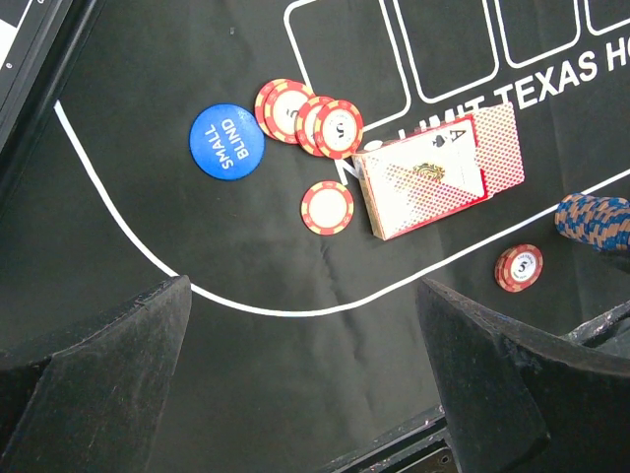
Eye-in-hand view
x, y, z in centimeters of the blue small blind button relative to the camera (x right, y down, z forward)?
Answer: (-5.4, -6.5, 25.5)
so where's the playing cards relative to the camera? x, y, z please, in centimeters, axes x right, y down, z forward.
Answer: (9.1, -4.1, 28.0)
